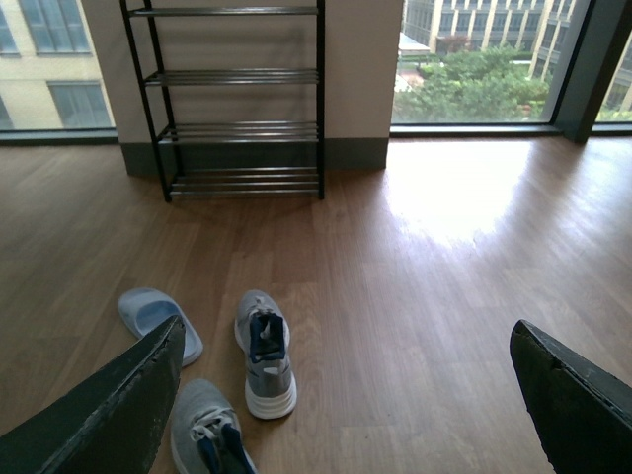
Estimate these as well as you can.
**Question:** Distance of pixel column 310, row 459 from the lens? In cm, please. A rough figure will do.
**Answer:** ~58 cm

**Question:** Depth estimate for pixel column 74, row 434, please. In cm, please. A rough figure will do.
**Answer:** ~6 cm

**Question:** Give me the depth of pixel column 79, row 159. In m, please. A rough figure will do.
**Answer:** ~1.57 m

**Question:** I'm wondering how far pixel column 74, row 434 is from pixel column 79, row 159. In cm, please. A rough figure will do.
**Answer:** ~180 cm

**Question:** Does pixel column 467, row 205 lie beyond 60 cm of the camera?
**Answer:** Yep

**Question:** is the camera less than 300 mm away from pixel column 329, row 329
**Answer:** Nope

